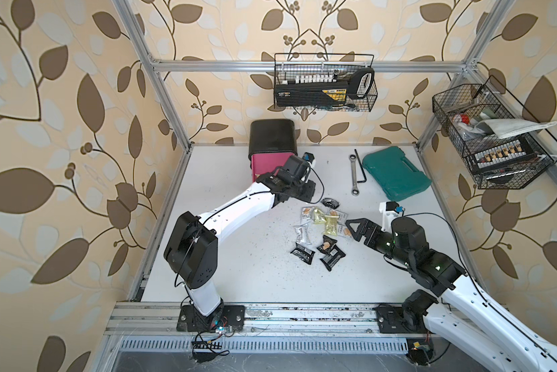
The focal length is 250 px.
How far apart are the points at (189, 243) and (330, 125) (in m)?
0.860
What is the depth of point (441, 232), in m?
0.668
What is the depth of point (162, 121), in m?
1.071
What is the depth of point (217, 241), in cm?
45.2
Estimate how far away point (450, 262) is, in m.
0.545
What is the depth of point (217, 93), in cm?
104.5
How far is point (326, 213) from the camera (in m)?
0.983
